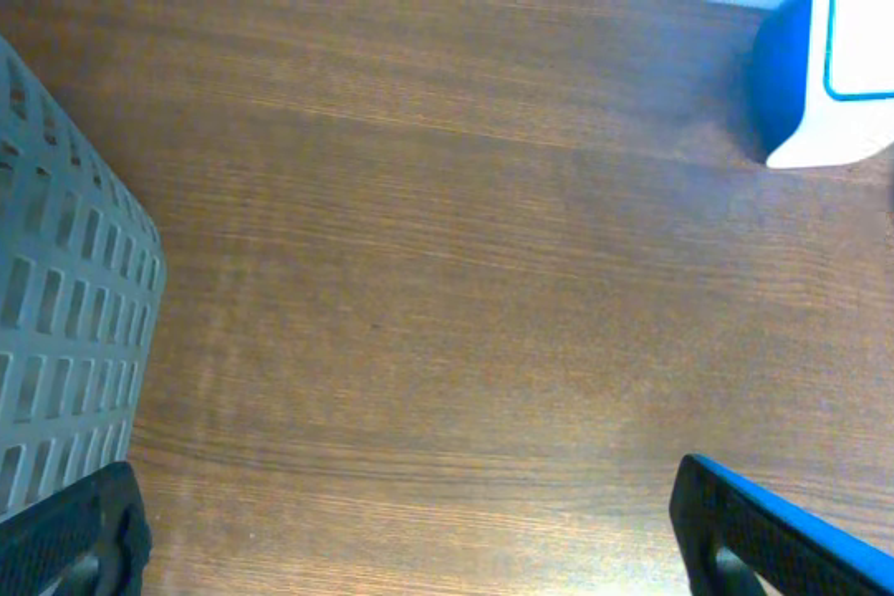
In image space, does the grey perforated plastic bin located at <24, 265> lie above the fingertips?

Yes

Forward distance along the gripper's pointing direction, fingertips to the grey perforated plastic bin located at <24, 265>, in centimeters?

12.5 centimeters

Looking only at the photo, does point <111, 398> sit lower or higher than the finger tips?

Higher

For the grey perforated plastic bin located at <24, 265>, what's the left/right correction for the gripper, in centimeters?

Left by 15.3 centimeters

